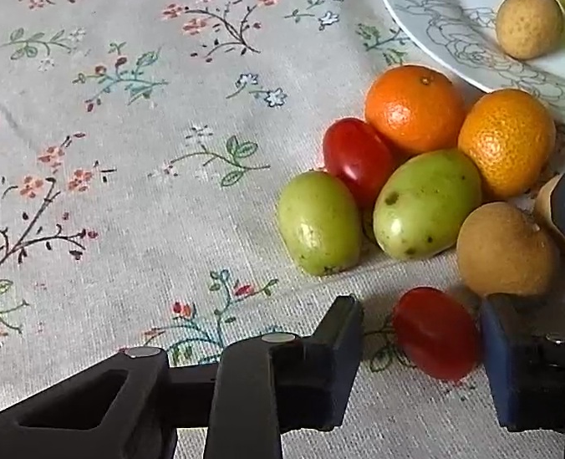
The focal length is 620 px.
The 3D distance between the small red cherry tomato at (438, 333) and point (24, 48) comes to 229 mm.
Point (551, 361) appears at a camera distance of 100 mm.
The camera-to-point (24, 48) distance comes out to 272 mm.
